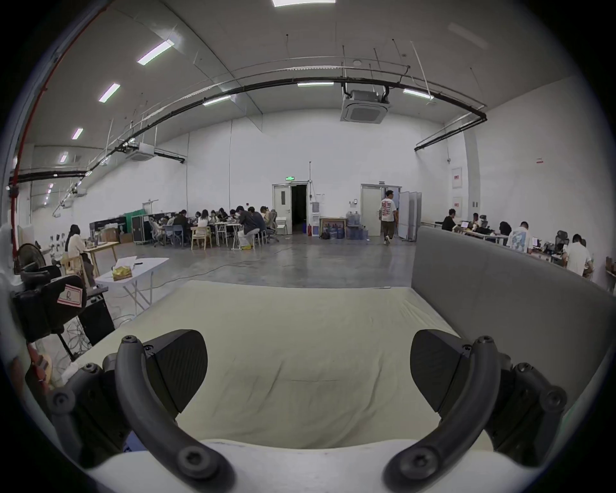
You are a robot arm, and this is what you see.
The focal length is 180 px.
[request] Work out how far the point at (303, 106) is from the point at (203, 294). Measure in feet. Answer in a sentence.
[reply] A straight line from the point at (303, 106) to the point at (203, 294) would be 25.6 feet long.
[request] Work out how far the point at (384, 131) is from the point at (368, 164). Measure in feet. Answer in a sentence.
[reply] A straight line from the point at (384, 131) to the point at (368, 164) would be 5.9 feet long.
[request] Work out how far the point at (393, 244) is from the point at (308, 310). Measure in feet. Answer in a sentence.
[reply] A straight line from the point at (393, 244) to the point at (308, 310) would be 18.2 feet long.
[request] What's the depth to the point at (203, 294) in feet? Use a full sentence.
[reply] The distance between the camera and the point at (203, 294) comes out to 4.1 feet.
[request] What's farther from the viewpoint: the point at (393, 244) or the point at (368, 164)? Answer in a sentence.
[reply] Of the point at (393, 244) and the point at (368, 164), the more remote from the camera is the point at (368, 164).
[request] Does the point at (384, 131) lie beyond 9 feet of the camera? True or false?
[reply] true
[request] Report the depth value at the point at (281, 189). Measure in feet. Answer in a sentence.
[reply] The distance between the lens and the point at (281, 189) is 23.6 feet.
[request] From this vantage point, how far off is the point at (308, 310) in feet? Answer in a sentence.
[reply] From the lens, the point at (308, 310) is about 3.6 feet away.
